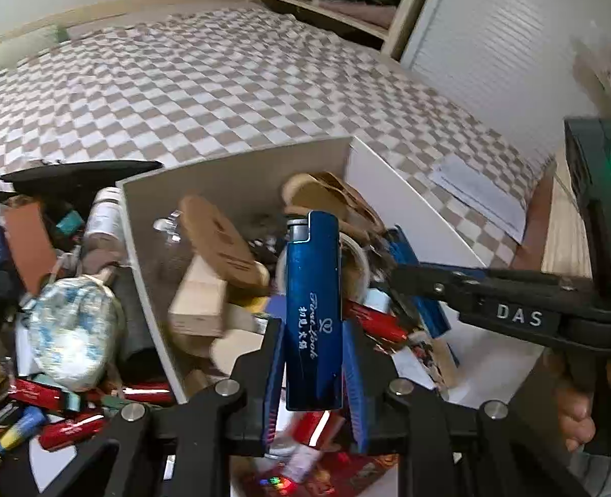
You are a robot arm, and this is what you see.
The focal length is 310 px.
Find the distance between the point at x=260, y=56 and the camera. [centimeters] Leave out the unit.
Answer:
73.9
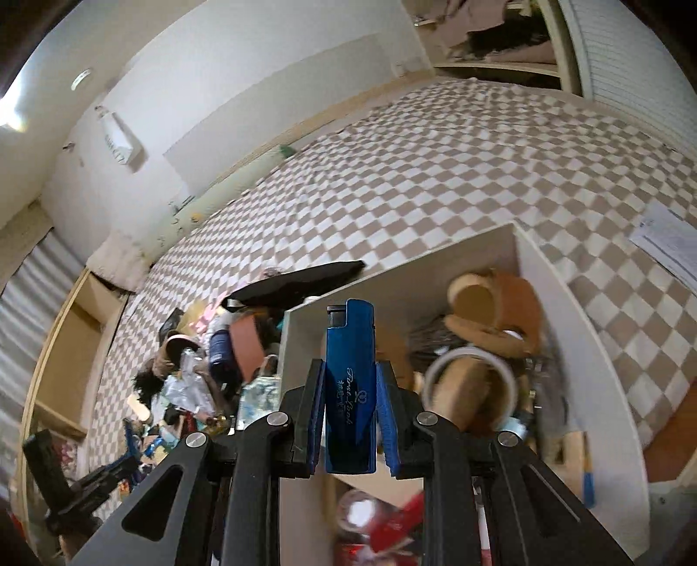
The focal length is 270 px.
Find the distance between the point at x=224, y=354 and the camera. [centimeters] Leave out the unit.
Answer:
35.8
